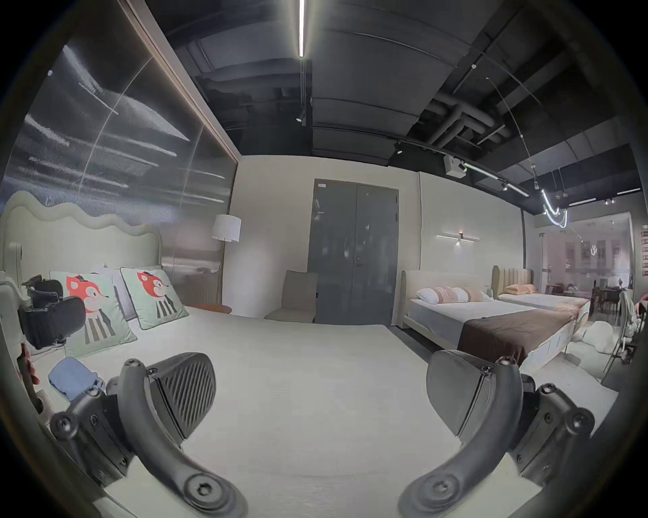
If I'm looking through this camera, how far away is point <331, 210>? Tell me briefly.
Point <331, 210> has a depth from the camera of 297cm.
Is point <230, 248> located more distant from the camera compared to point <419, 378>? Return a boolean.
true
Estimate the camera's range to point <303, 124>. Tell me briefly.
Point <303, 124> lies at roughly 209cm from the camera.
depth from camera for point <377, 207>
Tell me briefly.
The camera is separated from point <377, 207> by 302cm.
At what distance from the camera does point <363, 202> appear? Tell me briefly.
Point <363, 202> has a depth from the camera of 301cm.
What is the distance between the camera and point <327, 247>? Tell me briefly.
Looking through the camera, point <327, 247> is about 294cm away.
